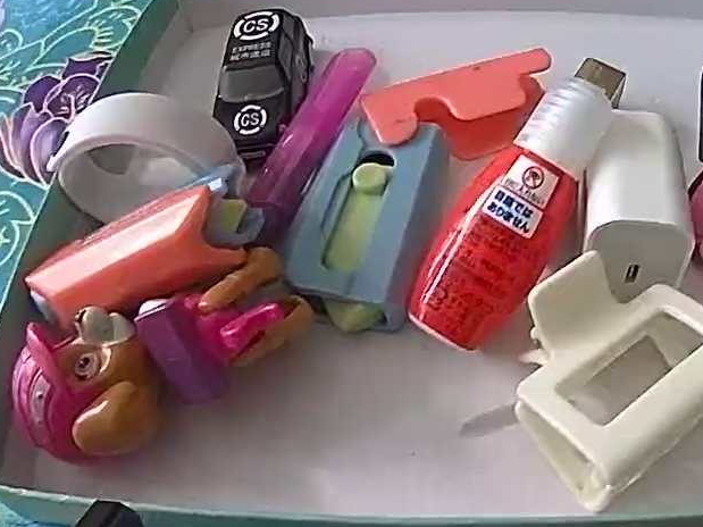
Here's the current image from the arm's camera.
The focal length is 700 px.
Question: If a scanner read the photo column by column starting from the right, which would it reach first: the red glue bottle near 495,241 or the white charger?
Answer: the white charger

Question: From the camera's view, can you rule out the red glue bottle near 495,241 being to the right of the white charger?
Answer: yes

